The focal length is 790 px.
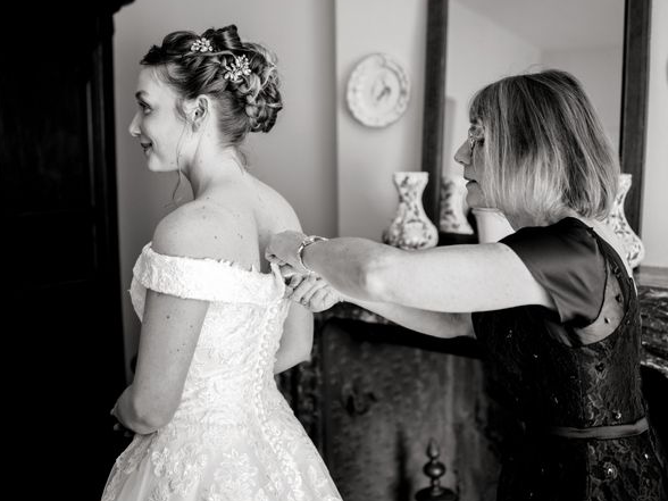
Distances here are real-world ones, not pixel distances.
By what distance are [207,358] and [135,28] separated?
2.87 metres

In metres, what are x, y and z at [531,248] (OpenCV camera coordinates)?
(0.30, 0.00, 1.22)

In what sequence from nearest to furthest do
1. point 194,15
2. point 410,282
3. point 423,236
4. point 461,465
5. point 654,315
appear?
point 410,282, point 654,315, point 423,236, point 461,465, point 194,15

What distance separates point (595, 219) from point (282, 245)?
578 mm

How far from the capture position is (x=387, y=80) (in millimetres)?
2910

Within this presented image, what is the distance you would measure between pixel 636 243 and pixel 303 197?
5.03ft

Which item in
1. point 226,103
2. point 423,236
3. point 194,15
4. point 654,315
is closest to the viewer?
point 226,103

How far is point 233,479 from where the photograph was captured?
1480 millimetres

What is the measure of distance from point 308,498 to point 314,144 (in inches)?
80.0

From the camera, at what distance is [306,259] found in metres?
1.38

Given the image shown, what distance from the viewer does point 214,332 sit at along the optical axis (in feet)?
4.93

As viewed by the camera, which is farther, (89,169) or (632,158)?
(89,169)

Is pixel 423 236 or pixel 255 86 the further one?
pixel 423 236

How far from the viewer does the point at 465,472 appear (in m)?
3.12

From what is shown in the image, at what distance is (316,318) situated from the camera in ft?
9.01

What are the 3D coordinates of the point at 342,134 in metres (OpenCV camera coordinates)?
(0.03, -0.45, 3.08)

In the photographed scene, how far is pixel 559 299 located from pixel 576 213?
21cm

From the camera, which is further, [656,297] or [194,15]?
[194,15]

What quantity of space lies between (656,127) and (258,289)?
1465 mm

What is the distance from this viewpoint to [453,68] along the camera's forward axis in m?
2.75

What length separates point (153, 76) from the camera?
1.61m

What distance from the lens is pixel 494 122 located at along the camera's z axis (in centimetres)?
137

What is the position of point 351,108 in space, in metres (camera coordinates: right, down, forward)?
(0.07, -0.54, 3.01)
